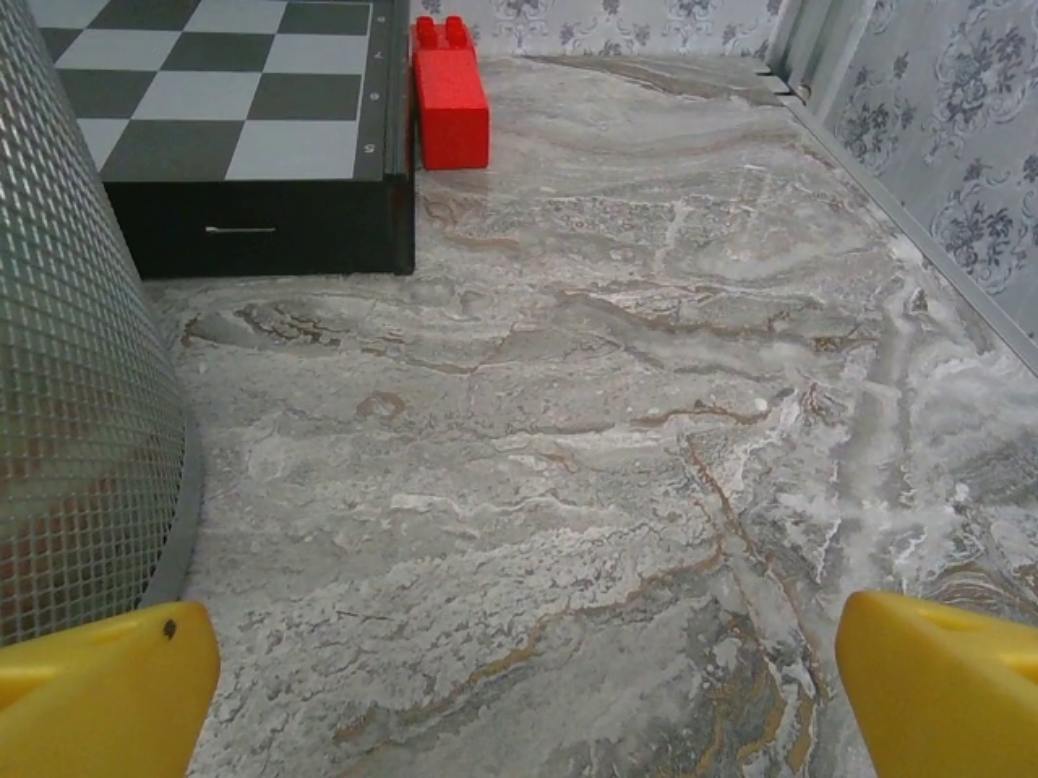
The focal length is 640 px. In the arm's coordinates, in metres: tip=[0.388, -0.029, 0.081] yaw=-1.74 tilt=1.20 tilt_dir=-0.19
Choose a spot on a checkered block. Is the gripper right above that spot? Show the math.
Checkered block: at (188, 89)
Going straight down, the gripper lands at: (512, 744)
Gap right in the image ≈ -0.126 m
Gap up in the image ≈ 0.212 m
Image right, in the arm's axes = (cos(yaw), sin(yaw)) = (cos(-1.74), sin(-1.74)) = (-0.168, -0.986)
Image up, in the arm's axes = (-sin(yaw), cos(yaw)) = (0.986, -0.168)
Move = gap right * image right + gap up * image up = -0.126 * (-0.168, -0.986) + 0.212 * (0.986, -0.168) = (0.230, 0.089) m
New position = tip + move = (0.388, -0.029) + (0.230, 0.089) = (0.618, 0.060) m
Distance to move = sqrt(0.230^2 + 0.089^2) = 0.247 m
Lined up (within 0.02 m)? 0.247 >= 0.02, so no
